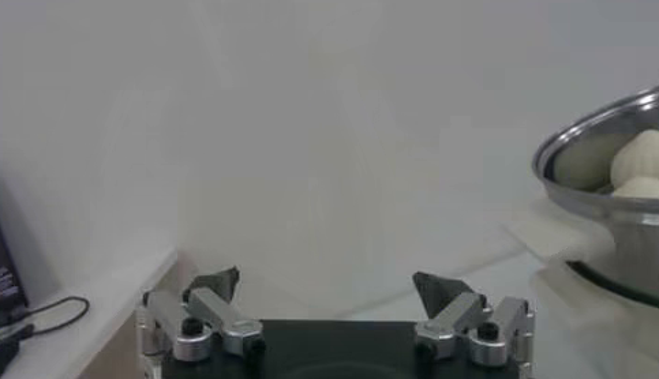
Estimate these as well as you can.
### How far away does pixel [625, 246] sit from the point where this was shot? Roughly is fine. Don't use digits.
two hundred ninety-two millimetres

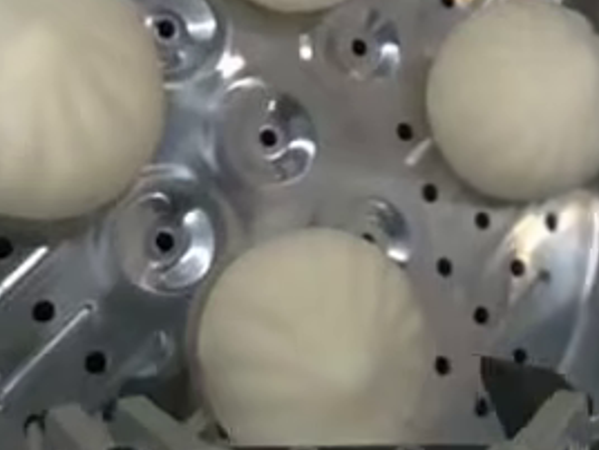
### How far away does pixel [343, 113] sit from the point where this was shot? Roughly is fine. Don't use digits.
two hundred sixty-seven millimetres

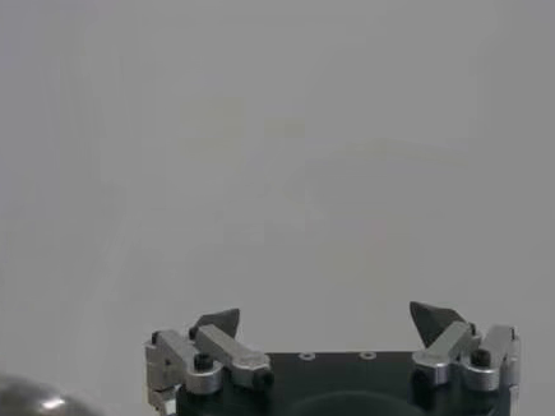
### How far away does pixel [172, 252] sit from the point where this was shot? Roughly is fine. Don't use digits.
six hundred seventy-nine millimetres

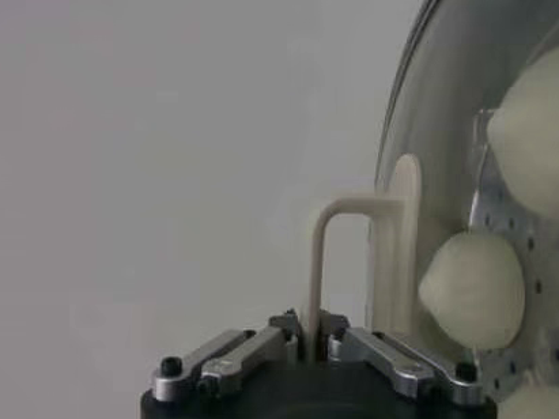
### How far away does pixel [131, 344] sit from the point where this was shot? Roughly is fine. Don't use digits.
five hundred thirty-eight millimetres

